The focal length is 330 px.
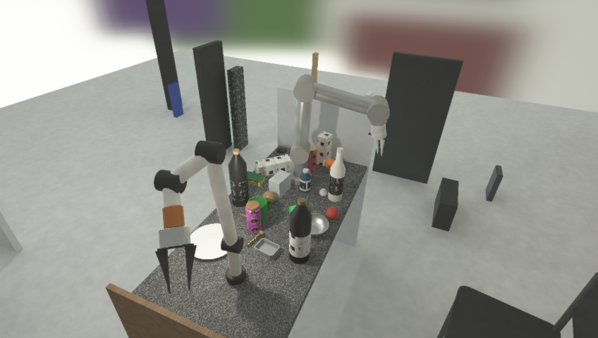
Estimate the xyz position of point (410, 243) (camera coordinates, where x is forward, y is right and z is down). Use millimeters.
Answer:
(2469, 831, 562)

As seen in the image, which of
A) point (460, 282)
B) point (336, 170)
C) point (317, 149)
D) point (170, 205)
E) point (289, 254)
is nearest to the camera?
point (170, 205)

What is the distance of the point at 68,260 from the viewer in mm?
2255

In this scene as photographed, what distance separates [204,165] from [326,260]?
1609 mm

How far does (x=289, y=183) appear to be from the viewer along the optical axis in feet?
5.914

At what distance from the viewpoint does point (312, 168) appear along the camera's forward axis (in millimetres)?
1968

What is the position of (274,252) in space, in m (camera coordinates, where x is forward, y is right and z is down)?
(1.403, -0.103, 0.355)

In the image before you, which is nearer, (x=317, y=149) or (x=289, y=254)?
(x=289, y=254)

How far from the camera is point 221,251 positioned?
142.7cm

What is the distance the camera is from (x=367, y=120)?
1.893m

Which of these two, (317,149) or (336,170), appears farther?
(317,149)

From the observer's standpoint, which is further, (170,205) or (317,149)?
(317,149)

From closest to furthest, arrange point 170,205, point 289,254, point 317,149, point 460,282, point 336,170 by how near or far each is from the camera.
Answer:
point 170,205 < point 289,254 < point 336,170 < point 317,149 < point 460,282

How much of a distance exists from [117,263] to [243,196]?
1.231m

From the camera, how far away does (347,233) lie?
2.393 m

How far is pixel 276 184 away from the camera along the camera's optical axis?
67.50 inches

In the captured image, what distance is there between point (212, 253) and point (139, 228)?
1404 millimetres

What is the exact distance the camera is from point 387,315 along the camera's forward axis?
1976 mm

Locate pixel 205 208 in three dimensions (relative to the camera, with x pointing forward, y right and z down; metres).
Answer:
(2.748, -0.779, 0.326)

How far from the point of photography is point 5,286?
2066 millimetres

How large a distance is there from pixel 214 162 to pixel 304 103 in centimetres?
81.0

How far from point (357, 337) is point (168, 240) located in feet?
4.646

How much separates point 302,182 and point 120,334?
131.7 cm
